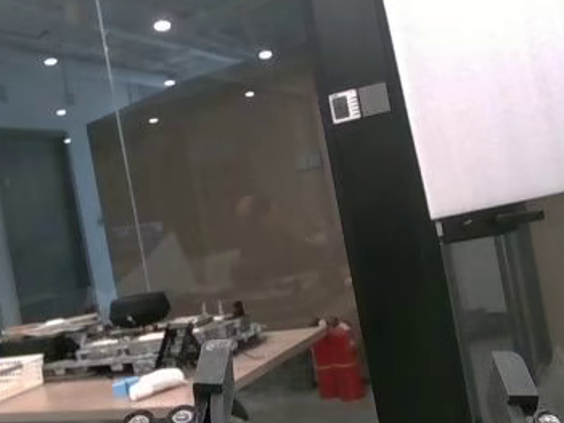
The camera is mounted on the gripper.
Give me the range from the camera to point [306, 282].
81.0 inches.
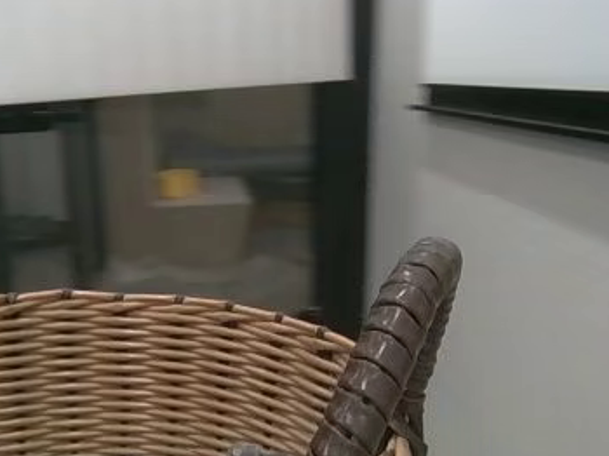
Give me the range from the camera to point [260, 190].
78.1 inches.
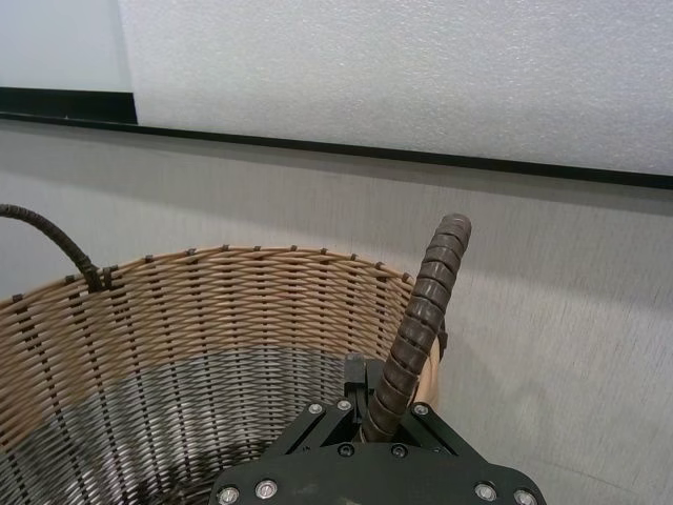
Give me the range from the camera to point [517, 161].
15.4 inches.
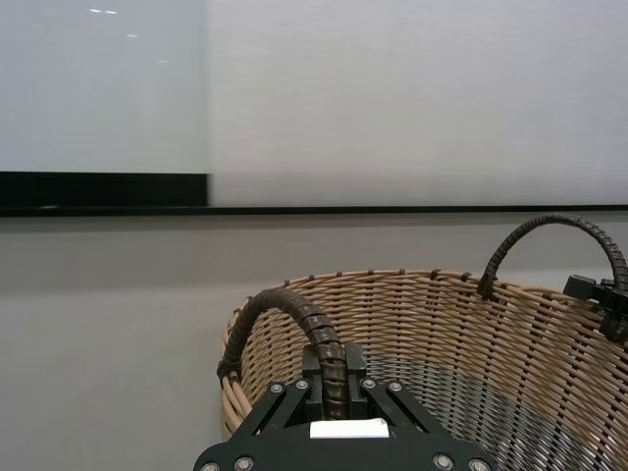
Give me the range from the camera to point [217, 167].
18.6 inches.
